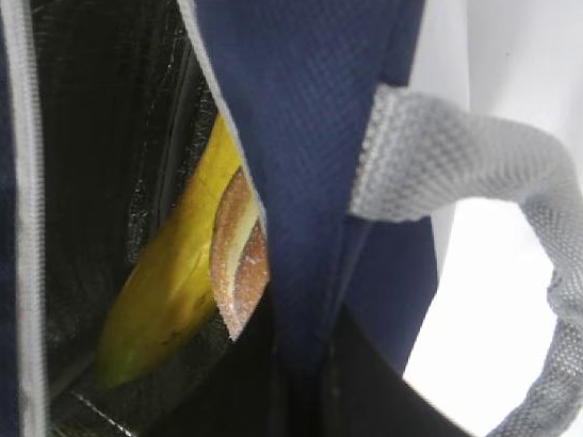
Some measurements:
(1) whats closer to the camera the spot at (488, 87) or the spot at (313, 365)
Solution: The spot at (313, 365) is nearer the lens.
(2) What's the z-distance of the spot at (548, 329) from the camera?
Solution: Around 0.263 meters.
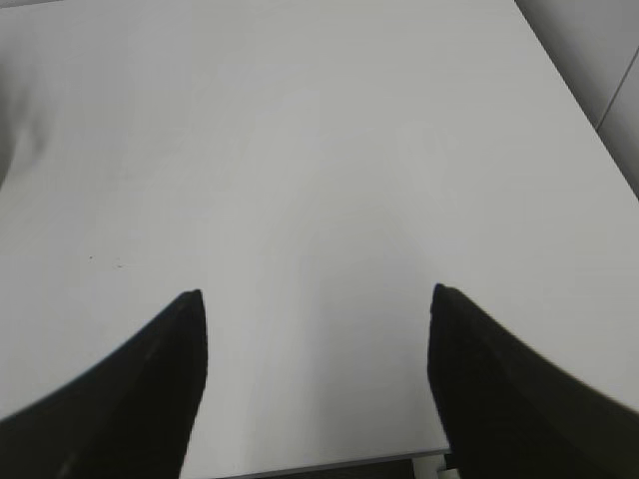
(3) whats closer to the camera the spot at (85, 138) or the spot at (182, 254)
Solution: The spot at (182, 254) is nearer the lens.
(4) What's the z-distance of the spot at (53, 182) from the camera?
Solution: Around 0.448 meters.
